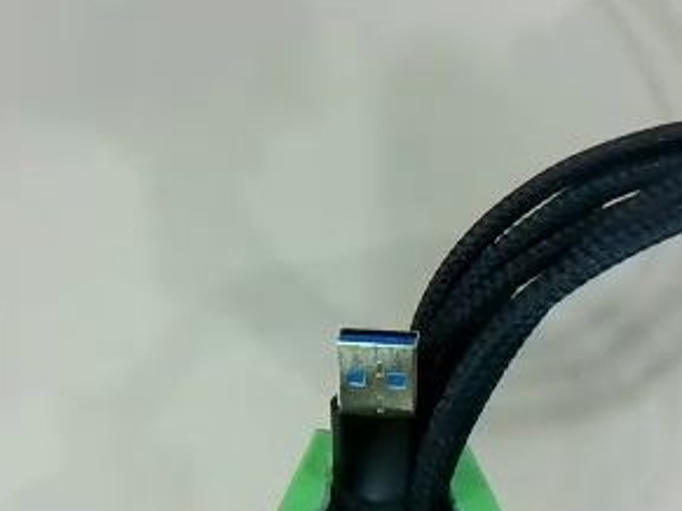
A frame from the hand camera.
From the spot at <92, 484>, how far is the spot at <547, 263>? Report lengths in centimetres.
About 18.9 centimetres
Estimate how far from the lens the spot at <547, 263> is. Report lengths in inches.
About 4.9 inches
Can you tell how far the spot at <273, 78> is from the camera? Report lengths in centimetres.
About 22.0 centimetres
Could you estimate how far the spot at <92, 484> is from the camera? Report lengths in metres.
About 0.260 metres
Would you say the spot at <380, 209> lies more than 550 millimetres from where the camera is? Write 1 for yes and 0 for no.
0
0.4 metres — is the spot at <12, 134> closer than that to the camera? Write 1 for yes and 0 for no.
1
